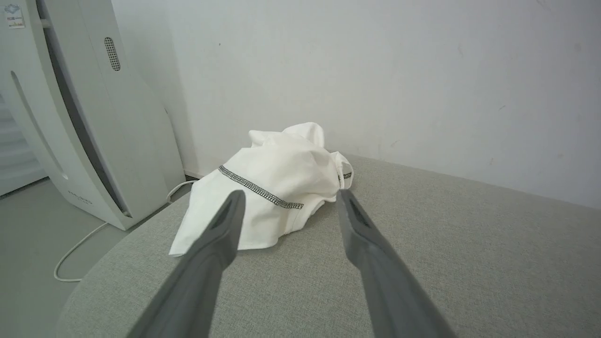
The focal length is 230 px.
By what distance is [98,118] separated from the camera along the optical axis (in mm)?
628

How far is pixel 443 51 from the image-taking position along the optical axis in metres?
0.50

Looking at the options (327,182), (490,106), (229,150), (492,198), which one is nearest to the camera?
(327,182)

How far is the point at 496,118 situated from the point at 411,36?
27.1cm

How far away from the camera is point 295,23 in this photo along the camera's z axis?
0.60 meters

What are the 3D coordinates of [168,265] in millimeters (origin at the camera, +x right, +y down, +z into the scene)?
(-149, 118, 264)

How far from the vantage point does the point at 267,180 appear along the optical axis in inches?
10.42

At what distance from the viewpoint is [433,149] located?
1.981ft

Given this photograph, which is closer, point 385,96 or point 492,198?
point 492,198

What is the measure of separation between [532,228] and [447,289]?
0.19 m

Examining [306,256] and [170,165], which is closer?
[306,256]

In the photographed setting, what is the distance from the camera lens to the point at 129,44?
87.3cm

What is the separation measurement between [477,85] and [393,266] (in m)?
0.61

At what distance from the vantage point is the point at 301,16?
0.59 m

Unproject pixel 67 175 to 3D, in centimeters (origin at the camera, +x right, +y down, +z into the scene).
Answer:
(-75.9, 4.0, 73.6)

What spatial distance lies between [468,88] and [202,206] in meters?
0.59

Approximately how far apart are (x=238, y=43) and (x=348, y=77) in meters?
0.35

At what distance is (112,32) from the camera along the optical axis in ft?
1.98

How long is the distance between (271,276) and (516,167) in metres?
0.64

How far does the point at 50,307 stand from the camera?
0.57 metres

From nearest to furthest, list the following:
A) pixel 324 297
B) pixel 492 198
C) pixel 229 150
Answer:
pixel 324 297, pixel 492 198, pixel 229 150

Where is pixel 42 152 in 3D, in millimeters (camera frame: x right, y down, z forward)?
(-872, -37, 749)

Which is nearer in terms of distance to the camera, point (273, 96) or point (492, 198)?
point (492, 198)
